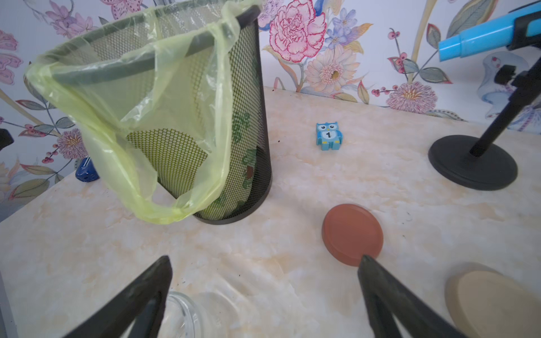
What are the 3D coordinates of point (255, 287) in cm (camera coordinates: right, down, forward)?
(-1.2, 16.5, 26.6)

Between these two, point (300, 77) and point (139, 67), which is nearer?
point (139, 67)

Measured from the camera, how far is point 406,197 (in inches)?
12.44

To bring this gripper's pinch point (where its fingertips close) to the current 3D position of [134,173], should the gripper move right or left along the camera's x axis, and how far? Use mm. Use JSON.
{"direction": "left", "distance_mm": 108}

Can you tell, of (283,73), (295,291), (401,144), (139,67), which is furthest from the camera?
(283,73)

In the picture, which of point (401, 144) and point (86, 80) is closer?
point (86, 80)

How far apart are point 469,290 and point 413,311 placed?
258 millimetres

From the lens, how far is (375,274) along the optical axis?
8.3 cm

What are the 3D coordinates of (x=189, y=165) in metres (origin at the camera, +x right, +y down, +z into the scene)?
(-0.086, 0.004, 0.217)

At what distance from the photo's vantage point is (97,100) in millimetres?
146

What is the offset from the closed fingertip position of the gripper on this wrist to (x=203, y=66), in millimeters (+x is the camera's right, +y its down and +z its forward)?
(-47, -118, 49)

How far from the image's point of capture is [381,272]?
0.260 ft

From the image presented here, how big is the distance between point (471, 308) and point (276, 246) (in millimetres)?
228

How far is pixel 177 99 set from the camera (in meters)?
0.15

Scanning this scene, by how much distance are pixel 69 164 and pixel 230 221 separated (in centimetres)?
55.1

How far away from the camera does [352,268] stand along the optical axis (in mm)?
263

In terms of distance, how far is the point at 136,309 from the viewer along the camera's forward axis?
0.07 m

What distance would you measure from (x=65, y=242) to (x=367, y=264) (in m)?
0.52

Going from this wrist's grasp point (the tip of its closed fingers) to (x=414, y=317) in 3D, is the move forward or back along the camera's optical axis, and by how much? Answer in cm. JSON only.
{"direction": "back", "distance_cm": 3.3}

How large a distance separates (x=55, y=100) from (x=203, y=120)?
11.4 centimetres

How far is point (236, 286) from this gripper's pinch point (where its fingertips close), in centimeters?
21.5

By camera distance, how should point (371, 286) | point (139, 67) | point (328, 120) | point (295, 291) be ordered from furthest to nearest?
point (328, 120) → point (295, 291) → point (139, 67) → point (371, 286)

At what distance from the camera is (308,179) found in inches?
14.66

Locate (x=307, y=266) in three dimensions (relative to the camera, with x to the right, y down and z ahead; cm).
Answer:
(6.3, 14.1, 27.3)

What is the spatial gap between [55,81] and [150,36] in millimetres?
185

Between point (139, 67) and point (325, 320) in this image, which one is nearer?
point (139, 67)

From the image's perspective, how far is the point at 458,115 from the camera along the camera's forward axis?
403mm
